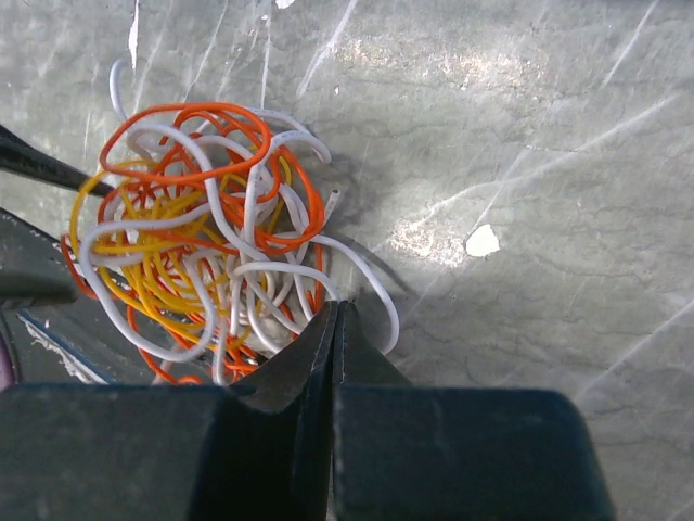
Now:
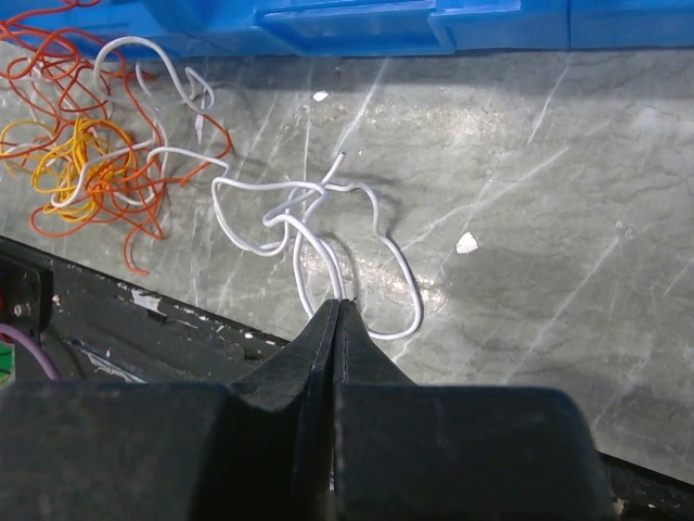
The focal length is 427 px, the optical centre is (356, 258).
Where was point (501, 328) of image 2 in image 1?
[522, 372]
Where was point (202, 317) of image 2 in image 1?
hidden
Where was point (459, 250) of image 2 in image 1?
[470, 250]
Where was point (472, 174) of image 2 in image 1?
[502, 133]
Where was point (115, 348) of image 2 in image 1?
[54, 320]
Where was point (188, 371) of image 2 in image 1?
[127, 359]
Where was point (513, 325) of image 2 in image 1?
[541, 370]
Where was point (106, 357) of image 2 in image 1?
[45, 329]
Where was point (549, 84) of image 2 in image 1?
out of view
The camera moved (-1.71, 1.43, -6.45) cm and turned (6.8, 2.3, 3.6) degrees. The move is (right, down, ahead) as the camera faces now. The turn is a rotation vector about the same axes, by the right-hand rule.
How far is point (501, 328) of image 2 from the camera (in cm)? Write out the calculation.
Same point in image 1: (522, 372)
Lens distortion: small
Without the rotation = (522, 372) rotated by (-6.8, -2.3, -3.6) degrees = (517, 415)
Shift in y = 415 - 328 = 87 px
Pixels from centre = 415 - 258 = 157 px
Depth = (focal length · move down - pixels from centre · move ahead) / shift = (427 · 1.43 - 157 · (-6.45)) / 87 = (610.61 - (-1012.65)) / 87 = 1623.26 / 87 = 18.7 cm
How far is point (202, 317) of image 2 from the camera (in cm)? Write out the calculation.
Same point in image 1: hidden, so can't triangulate
Depth by eye ≈ 27.1 cm
